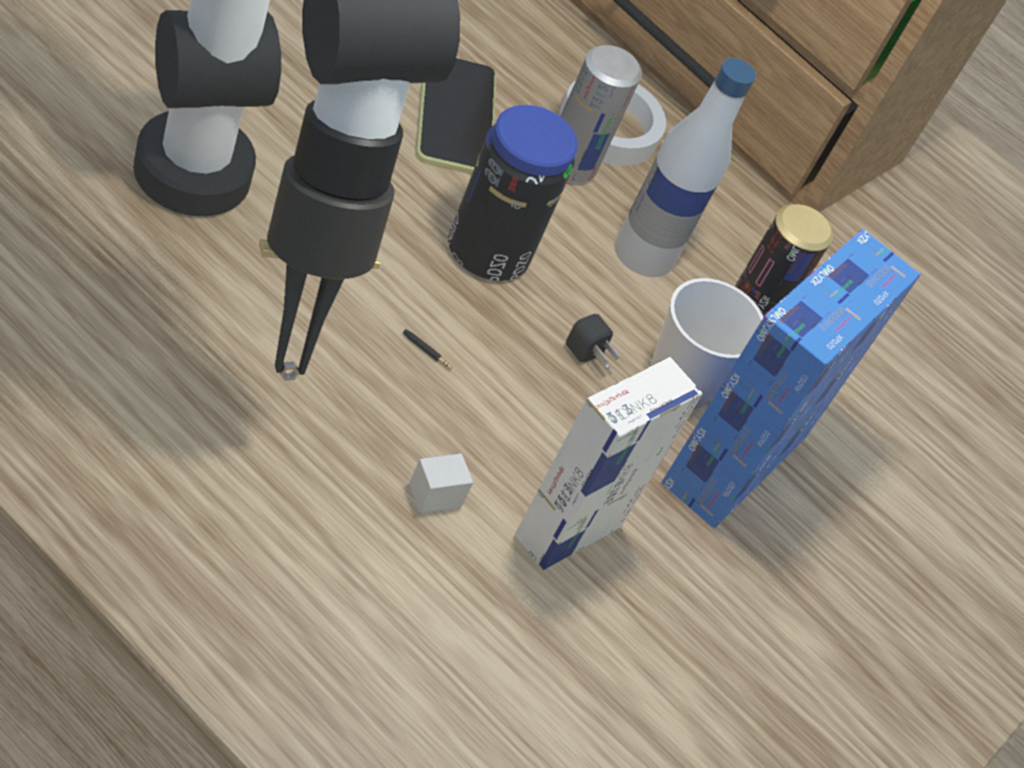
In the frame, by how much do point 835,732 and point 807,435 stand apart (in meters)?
0.29

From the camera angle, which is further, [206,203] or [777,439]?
[206,203]

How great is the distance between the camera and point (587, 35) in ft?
6.00

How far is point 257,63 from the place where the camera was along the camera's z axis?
1.43 meters

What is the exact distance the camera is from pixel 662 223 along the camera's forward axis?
1.59 meters

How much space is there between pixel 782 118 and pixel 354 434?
559 millimetres

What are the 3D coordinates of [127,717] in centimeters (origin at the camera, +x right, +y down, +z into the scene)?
(-46.9, 40.7, 218.0)

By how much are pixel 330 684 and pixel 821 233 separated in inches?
23.01

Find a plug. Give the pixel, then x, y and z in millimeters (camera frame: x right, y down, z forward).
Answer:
[425, 348], at (-73, -30, 1502)

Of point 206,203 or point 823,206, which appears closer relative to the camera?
point 206,203

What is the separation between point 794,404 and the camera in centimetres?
135.2

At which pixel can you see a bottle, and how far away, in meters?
[683, 177], 1.544 meters

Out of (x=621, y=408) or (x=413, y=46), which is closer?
(x=413, y=46)

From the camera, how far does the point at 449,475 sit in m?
1.39

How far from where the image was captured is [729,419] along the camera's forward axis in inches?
55.28

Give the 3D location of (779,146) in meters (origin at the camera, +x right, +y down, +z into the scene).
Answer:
(0.259, -0.230, 1.727)

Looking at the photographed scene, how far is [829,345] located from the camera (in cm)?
132.6

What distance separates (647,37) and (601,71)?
0.22m

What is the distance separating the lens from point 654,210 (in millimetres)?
1582
